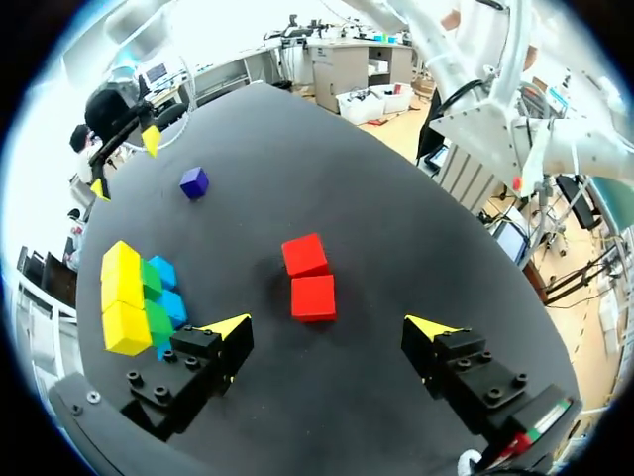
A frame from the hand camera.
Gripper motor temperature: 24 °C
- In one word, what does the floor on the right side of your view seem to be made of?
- Wood
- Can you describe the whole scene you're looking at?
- I'm looking down at a dark tabletop with colored blocks on it, with my gripper's yellow-tipped fingers at the bottom of the view. Another robot gripper is at the upper left and a large white robot arm is at the upper right. Behind the table is a bright, cluttered room that looks like a lab, with desks and equipment.
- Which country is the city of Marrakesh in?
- Morocco
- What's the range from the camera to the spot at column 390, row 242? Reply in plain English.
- Maybe 0.202 m.
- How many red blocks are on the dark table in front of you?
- There are two red blocks on the table.
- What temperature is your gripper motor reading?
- 24 °C
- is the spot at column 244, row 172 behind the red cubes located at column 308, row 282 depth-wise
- yes
